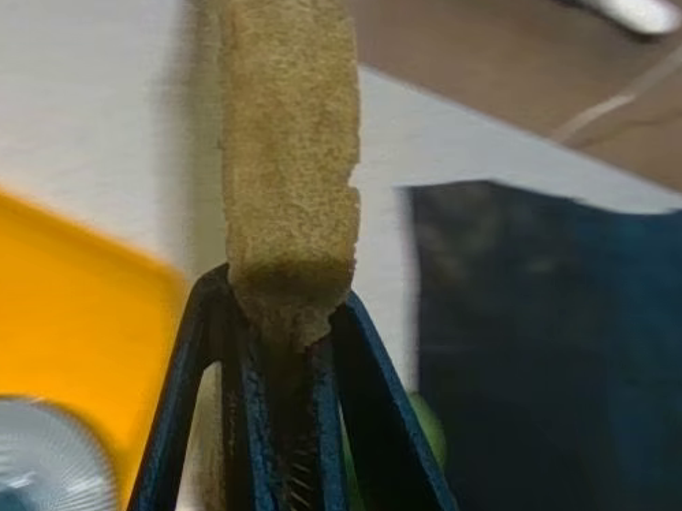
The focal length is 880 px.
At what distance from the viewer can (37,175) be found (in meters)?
0.548

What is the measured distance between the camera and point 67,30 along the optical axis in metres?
0.593

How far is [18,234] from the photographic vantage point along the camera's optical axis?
20.81 inches

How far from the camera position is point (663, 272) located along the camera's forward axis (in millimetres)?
633

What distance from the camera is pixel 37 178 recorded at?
21.53 inches

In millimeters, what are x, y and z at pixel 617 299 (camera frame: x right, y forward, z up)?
(175, 615, -31)

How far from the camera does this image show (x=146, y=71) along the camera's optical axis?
1.957 ft

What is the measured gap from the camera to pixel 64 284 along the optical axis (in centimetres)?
52.4

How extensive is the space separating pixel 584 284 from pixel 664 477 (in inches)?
5.13

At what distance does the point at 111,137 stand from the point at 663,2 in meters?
1.606

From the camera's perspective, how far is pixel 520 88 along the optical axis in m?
1.822

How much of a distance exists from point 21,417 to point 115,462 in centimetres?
6.5

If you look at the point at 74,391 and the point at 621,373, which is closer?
the point at 74,391

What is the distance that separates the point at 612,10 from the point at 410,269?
149.4 centimetres

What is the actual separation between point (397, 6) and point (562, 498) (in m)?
1.421

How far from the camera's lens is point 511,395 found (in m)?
0.570

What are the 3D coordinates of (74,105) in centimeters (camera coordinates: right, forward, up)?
(-17.8, 57.3, 10.0)

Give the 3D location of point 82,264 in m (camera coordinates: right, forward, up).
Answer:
(-0.161, 0.531, -0.005)

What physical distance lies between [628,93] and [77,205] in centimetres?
153.5
